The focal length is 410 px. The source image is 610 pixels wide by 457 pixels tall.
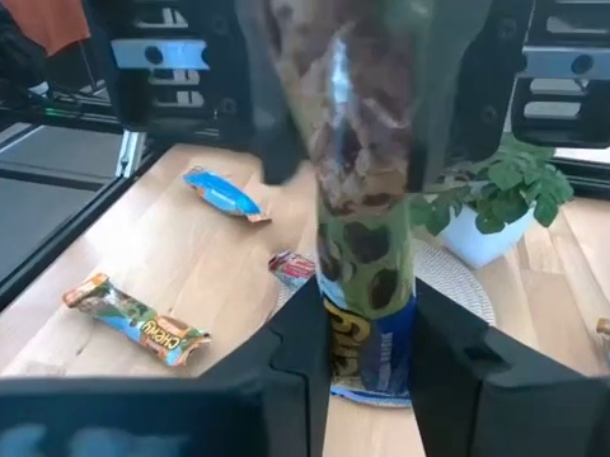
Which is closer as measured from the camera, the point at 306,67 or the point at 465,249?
the point at 306,67

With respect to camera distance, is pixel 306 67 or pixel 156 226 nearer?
pixel 306 67

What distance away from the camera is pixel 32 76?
2.062 feet

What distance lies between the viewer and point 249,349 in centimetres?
6.6

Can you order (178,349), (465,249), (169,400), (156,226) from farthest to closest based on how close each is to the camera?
(156,226) > (465,249) > (178,349) > (169,400)

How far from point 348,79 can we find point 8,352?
38.6cm

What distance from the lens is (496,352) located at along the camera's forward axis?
0.063 m

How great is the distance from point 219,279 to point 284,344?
0.351 metres

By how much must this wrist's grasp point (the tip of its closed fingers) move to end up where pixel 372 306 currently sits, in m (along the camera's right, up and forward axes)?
(-0.004, 0.003, -0.028)

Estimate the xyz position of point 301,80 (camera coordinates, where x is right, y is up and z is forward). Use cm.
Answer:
(0.0, 2.4, 6.6)

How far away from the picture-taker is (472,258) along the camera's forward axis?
416mm

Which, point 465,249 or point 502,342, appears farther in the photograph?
point 465,249

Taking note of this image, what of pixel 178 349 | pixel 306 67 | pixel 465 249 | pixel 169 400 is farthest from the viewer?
pixel 465 249

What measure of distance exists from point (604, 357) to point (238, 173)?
457 mm

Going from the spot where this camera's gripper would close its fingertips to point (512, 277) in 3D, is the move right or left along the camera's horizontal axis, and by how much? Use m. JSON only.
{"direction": "right", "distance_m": 0.198}

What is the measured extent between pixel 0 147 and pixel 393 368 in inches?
103.57

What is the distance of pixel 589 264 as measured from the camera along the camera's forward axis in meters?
0.431

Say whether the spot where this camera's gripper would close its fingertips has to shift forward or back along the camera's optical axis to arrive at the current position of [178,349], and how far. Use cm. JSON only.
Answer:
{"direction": "forward", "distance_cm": 21.7}

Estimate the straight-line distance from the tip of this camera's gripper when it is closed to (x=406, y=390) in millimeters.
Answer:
25

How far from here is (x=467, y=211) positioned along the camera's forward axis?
1.258 feet

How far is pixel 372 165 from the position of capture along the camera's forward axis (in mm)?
67

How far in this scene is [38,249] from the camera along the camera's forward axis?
16.90 inches

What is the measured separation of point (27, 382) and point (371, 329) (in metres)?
0.059

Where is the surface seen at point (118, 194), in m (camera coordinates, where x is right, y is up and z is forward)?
(-0.227, 0.041, 0.520)

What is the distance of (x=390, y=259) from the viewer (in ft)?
0.250

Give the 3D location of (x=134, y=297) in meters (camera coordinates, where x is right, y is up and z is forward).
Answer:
(-0.144, -0.059, 0.358)
